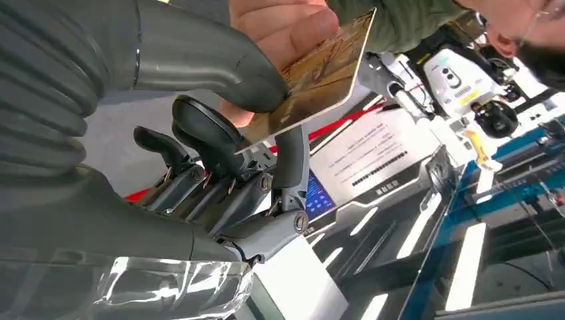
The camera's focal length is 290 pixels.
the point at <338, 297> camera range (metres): 3.77
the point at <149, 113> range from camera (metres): 2.21
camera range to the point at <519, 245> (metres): 2.83
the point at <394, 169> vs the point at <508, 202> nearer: point at <508, 202>
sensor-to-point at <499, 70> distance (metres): 1.58
